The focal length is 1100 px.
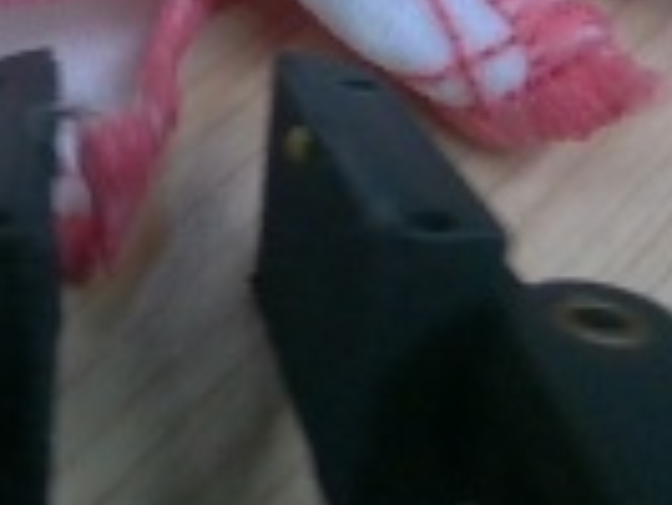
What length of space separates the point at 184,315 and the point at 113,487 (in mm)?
18

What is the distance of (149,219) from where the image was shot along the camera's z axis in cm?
11.3

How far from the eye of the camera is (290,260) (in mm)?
89

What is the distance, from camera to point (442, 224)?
0.249 feet

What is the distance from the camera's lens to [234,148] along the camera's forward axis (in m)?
0.117

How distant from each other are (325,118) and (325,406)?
0.021 m

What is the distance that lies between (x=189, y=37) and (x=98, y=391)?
0.036 meters

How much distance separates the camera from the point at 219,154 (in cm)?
11.7

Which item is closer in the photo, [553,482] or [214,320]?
[553,482]

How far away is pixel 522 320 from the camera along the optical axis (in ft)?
0.236

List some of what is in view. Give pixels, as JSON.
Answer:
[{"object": "cloth", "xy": [78, 113]}]

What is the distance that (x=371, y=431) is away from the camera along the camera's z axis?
7.8 centimetres

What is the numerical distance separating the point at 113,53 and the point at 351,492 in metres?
0.056

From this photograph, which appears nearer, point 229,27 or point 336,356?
point 336,356

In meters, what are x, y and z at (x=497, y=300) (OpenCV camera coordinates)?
(0.010, 0.003, 0.075)

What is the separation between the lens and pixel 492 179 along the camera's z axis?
0.398 ft

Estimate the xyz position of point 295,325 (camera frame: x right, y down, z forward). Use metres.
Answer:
(-0.004, 0.006, 0.089)
